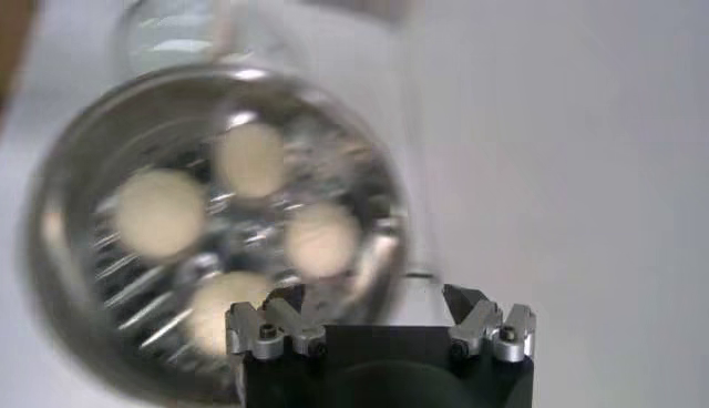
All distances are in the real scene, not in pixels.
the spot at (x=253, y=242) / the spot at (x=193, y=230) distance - 6 cm.
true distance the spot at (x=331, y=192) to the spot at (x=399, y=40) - 54 cm.
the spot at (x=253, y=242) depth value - 36 cm.
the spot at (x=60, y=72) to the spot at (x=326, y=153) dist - 42 cm.
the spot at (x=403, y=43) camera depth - 77 cm.
